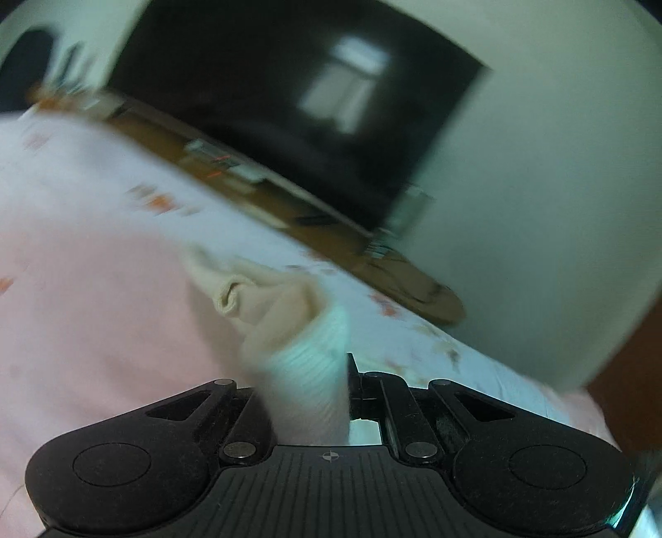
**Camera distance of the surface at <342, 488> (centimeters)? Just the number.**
5.0

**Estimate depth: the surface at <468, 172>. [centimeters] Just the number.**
106.1

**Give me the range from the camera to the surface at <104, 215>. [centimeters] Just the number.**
26.4

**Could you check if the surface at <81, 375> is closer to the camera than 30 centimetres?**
yep

